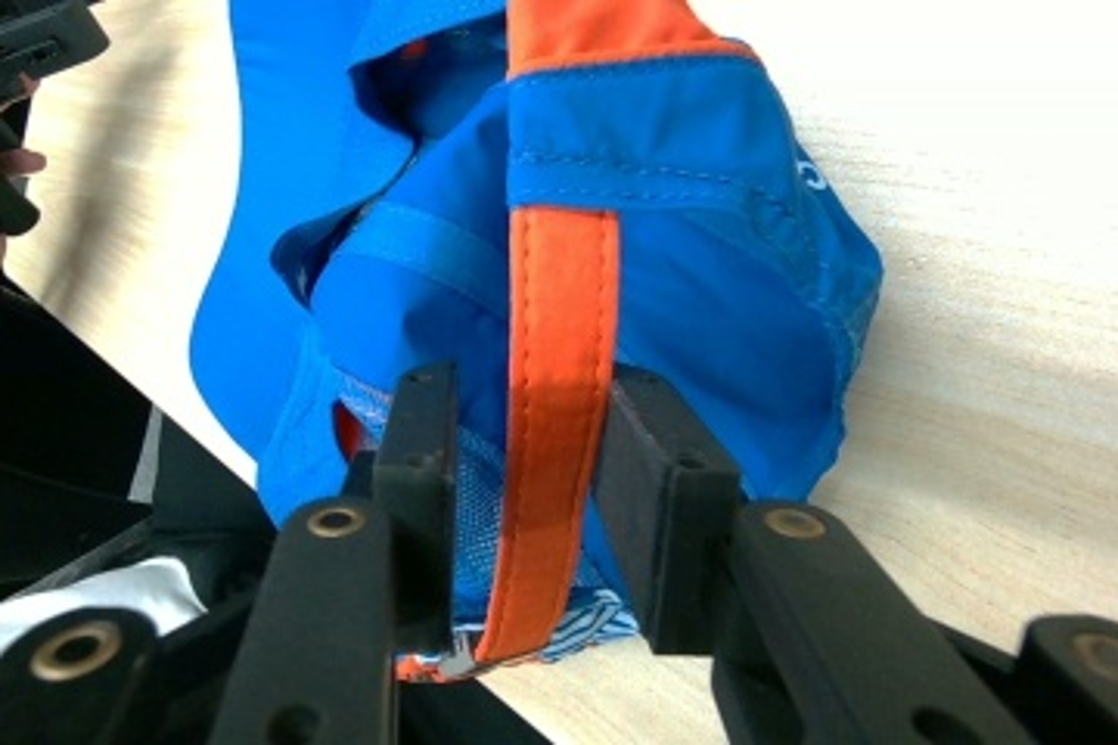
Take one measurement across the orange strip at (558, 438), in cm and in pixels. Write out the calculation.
True size ≈ 1.2 cm
Edges: (507, 435), (597, 442)
Size in pixels = sqrt((597 - 507)^2 + (442 - 435)^2) = 90 px
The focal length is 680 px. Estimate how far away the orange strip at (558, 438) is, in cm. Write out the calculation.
Depth = focal length * true size / size in pixels = 680 * 1.2 / 90 = 9.1 cm
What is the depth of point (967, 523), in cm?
11.8
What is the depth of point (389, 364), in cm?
15.3
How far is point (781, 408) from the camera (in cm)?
10.4
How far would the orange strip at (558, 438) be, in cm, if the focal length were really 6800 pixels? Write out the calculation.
Depth = focal length * true size / size in pixels = 6800 * 1.2 / 90 = 90.7 cm
